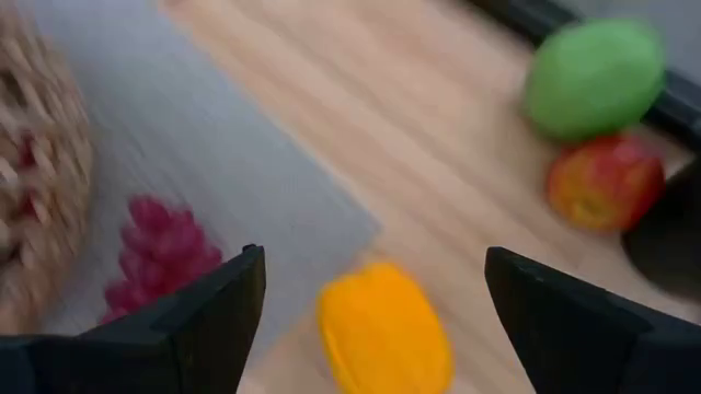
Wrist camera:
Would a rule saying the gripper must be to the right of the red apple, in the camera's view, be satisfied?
no
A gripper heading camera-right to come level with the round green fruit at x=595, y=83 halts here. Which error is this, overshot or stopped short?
stopped short
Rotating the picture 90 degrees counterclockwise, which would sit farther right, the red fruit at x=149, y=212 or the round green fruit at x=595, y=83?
the red fruit
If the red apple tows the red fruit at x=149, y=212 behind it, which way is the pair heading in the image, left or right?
right
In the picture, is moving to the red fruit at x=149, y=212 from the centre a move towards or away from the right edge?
away from
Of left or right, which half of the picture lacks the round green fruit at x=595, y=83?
left
